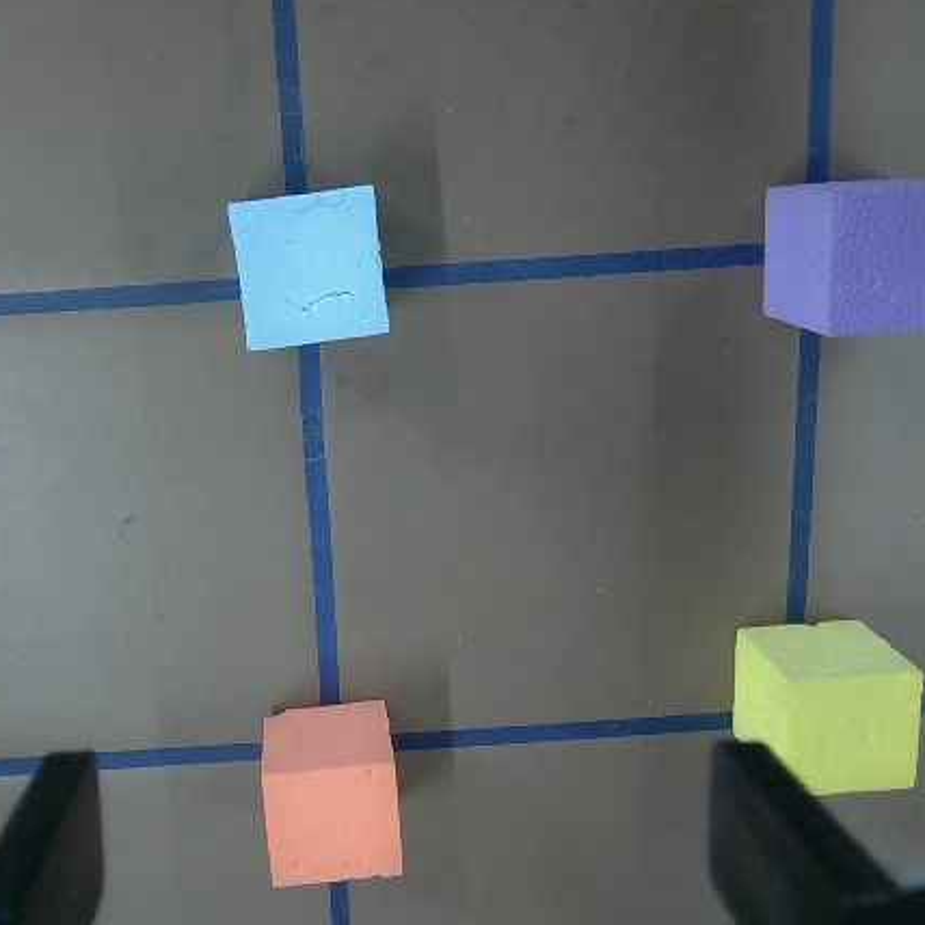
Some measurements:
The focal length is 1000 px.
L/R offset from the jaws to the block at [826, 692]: 209 mm right
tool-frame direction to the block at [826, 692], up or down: down
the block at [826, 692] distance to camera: 445 mm
